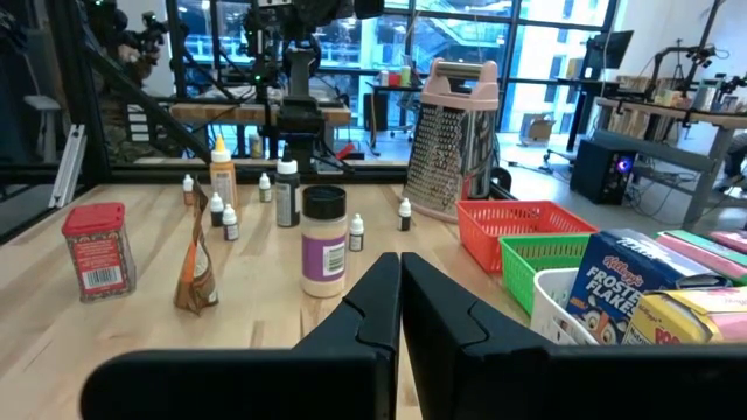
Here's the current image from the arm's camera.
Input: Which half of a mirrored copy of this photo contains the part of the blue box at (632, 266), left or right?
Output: Left.
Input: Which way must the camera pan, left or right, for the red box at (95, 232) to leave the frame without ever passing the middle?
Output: Right.
